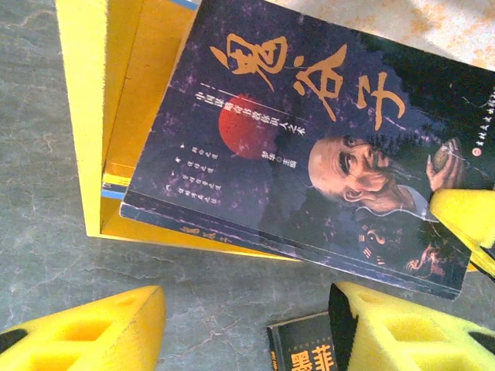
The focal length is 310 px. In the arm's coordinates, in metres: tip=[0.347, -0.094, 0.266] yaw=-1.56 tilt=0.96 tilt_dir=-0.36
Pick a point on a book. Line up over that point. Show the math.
Book: pixel (306, 135)
Going straight down, the gripper lands at: (134, 313)
Error right in the picture: about 0.057 m
Error up in the picture: about 0.095 m
Picture right, in the arm's axes = (cos(yaw), sin(yaw)) = (cos(-1.56), sin(-1.56)) = (0.011, -1.000)
Picture up, in the arm's axes = (-sin(yaw), cos(yaw)) = (1.000, 0.011)
Move = error right * picture right + error up * picture up = 0.057 * (0.011, -1.000) + 0.095 * (1.000, 0.011) = (0.096, -0.056) m
Goal = tip + move = (0.347, -0.094) + (0.096, -0.056) = (0.443, -0.150) m
Length of the move = sqrt(0.096^2 + (-0.056)^2) = 0.111 m
Already lined up (within 0.02 m)? 0.111 >= 0.02, so no
